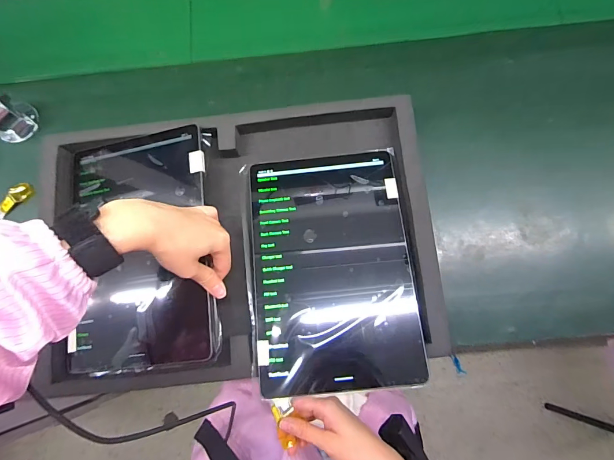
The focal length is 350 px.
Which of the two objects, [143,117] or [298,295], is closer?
[298,295]

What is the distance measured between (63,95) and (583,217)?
0.682 meters

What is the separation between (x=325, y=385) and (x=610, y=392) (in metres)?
0.992

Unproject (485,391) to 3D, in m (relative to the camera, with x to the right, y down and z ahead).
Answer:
(0.533, 0.482, 1.032)

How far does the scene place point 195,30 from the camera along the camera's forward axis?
0.487m

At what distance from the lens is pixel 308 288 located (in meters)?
0.372

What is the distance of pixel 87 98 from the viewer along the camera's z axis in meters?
0.464

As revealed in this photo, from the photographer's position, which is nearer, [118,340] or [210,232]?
[210,232]

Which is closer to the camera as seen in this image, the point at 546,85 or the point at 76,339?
the point at 76,339

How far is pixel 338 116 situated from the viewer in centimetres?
43.2

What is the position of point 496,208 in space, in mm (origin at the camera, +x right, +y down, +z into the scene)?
(238, -27, 436)

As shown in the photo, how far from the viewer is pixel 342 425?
37.1cm

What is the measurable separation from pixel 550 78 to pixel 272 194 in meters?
0.400

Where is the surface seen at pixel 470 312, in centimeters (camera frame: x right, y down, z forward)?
(19.0, 9.6, 40.3)

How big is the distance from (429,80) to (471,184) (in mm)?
145

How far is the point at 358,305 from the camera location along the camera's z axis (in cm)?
37.0

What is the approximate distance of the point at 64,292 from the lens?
0.732 ft

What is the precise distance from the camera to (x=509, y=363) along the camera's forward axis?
3.419 ft

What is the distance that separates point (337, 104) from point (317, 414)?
362 mm

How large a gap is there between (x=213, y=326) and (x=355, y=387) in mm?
155

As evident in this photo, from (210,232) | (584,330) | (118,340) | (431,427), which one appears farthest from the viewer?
(431,427)

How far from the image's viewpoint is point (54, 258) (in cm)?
22.0

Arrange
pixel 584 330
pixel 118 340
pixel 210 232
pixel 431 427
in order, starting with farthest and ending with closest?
pixel 431 427 → pixel 584 330 → pixel 118 340 → pixel 210 232
